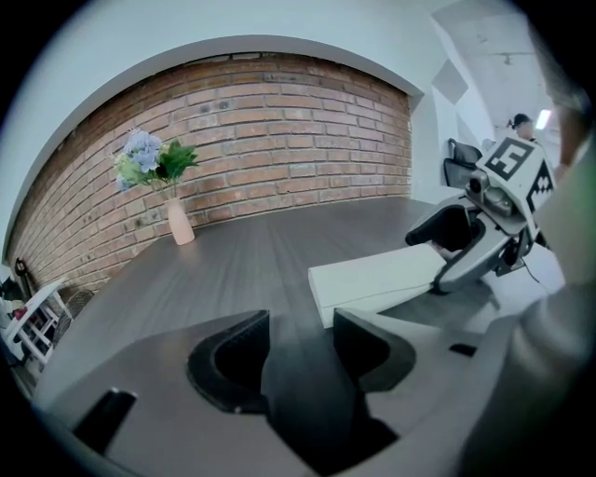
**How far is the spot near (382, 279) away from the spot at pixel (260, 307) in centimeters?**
approx 12.8 cm

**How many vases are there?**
One vase

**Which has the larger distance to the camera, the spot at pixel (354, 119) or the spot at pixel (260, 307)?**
The spot at pixel (354, 119) lies farther out.

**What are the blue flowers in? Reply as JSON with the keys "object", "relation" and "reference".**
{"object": "blue flowers", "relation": "in", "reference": "vase"}

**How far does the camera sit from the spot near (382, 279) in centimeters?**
It's about 12.1 cm away.

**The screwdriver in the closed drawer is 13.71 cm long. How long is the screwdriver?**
The screwdriver is 13.71 cm long.

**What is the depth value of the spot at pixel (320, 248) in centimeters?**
Looks like 24.9 cm.

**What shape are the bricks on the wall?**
Rectangular

